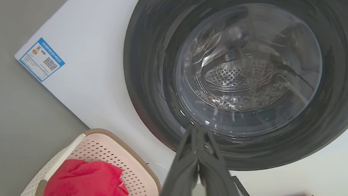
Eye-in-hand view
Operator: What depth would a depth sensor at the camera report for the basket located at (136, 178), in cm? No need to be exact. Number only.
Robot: 51
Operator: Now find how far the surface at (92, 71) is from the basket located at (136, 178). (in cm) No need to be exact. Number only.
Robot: 30
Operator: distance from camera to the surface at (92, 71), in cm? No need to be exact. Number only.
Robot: 43
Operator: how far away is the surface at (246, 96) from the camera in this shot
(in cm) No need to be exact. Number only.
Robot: 42
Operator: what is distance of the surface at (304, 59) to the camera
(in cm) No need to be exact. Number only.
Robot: 32
